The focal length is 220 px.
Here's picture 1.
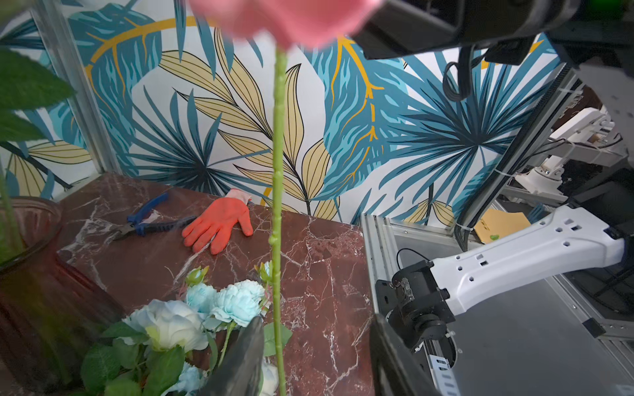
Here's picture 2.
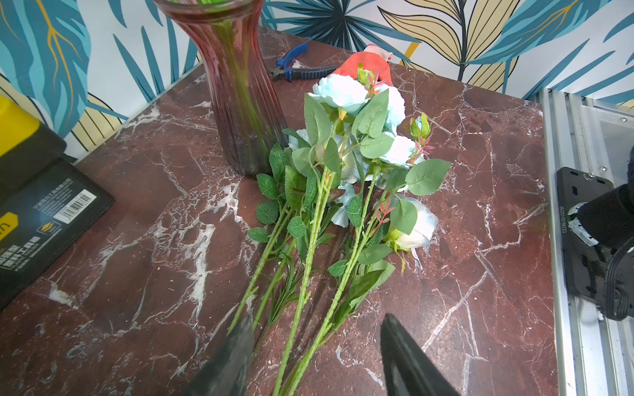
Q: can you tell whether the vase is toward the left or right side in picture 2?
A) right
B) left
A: B) left
